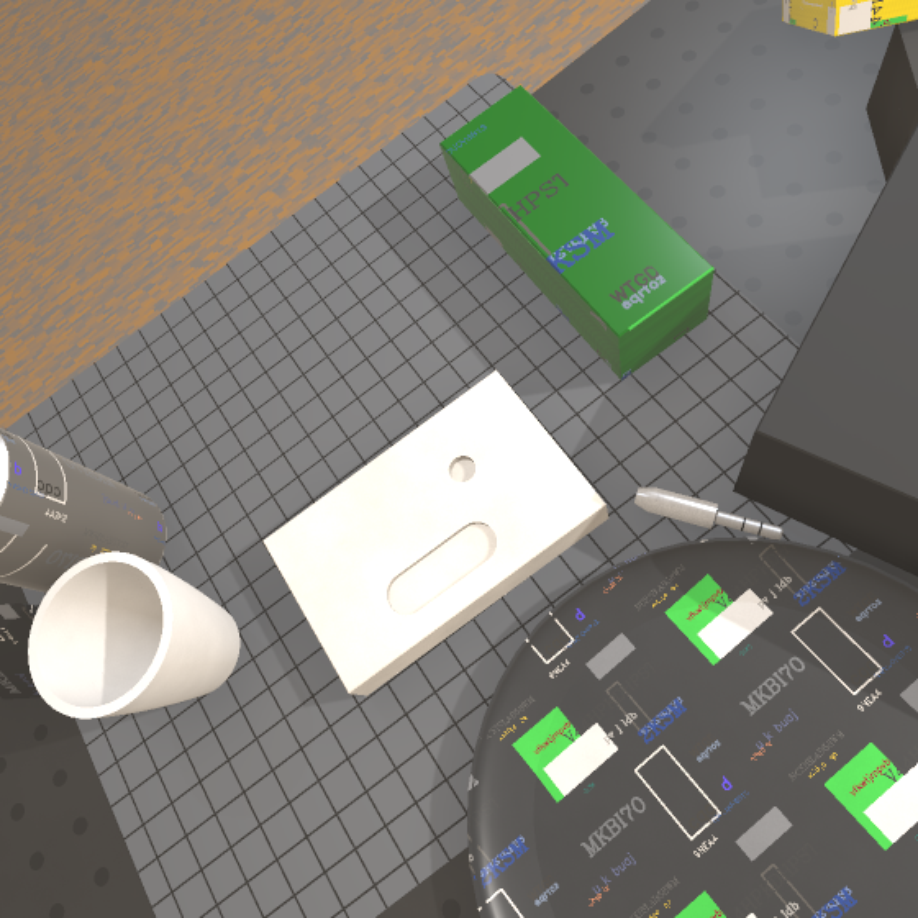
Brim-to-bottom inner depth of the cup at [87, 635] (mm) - 76 mm
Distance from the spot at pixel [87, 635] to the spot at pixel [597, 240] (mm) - 312 mm
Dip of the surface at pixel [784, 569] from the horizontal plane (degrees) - 22 deg
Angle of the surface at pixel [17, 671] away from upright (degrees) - 32 deg
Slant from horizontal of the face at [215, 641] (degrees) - 81 deg
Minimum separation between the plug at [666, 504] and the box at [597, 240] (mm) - 61 mm
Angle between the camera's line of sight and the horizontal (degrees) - 66 deg
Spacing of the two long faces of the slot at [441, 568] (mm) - 21 mm
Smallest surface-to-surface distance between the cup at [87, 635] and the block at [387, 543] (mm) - 36 mm
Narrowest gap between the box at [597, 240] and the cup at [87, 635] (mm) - 230 mm
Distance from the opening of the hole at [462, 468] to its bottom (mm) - 6 mm
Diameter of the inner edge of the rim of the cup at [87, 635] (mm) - 62 mm
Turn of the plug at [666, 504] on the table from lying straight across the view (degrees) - 20 deg
